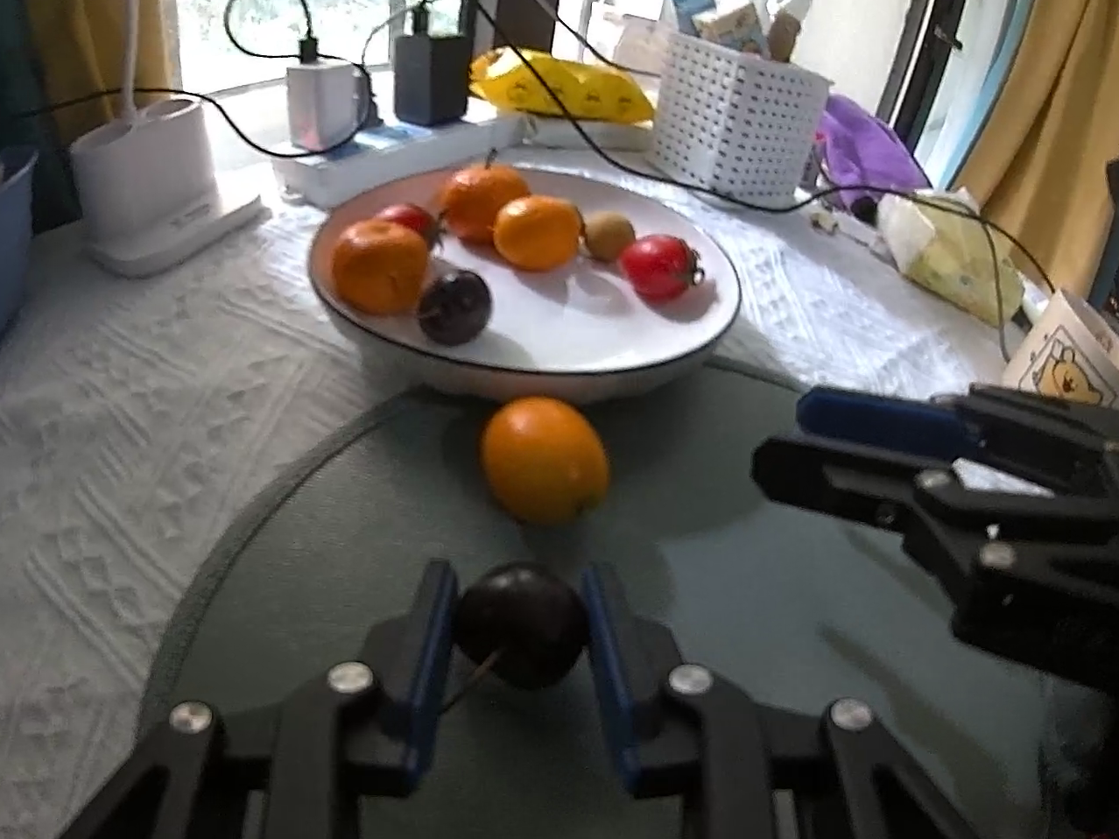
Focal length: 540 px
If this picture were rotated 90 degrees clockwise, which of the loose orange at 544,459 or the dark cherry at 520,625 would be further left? The dark cherry
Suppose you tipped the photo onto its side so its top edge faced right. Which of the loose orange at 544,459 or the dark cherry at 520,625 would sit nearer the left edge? The dark cherry
